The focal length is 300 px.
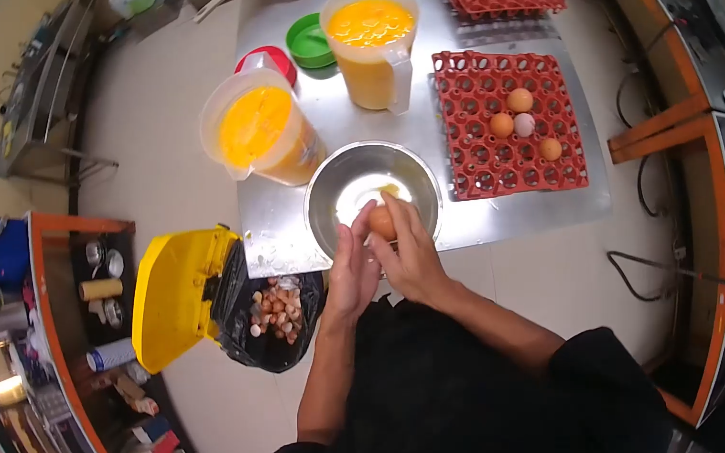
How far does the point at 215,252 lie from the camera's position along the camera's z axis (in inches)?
33.73

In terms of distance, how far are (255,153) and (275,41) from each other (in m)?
0.40

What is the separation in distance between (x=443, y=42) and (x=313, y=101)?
327mm

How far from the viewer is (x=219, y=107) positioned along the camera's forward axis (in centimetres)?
35.1

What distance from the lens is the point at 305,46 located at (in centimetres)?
53.3

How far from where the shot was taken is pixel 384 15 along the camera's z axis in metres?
0.34

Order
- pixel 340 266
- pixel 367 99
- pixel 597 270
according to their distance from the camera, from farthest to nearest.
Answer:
pixel 597 270 → pixel 367 99 → pixel 340 266

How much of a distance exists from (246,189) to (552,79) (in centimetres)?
66.4

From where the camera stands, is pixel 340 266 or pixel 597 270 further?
pixel 597 270

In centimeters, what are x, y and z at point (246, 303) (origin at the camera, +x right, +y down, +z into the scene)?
(-40.4, 26.5, 94.1)

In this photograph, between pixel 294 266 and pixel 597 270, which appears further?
pixel 597 270

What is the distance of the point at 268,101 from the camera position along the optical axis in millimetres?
369

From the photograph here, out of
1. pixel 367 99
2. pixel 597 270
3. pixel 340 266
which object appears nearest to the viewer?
pixel 340 266

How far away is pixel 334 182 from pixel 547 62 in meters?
0.52

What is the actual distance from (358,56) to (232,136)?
0.20m

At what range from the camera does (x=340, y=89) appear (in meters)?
0.56

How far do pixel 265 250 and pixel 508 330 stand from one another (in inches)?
17.40

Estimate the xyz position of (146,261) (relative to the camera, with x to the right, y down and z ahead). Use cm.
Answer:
(-46.2, 7.8, 50.0)

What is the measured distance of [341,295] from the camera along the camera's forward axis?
12.89 inches

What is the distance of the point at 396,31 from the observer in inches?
13.65

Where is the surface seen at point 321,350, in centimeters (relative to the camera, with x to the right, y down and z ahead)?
(-5.4, 16.1, 35.7)

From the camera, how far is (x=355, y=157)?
49.0 centimetres
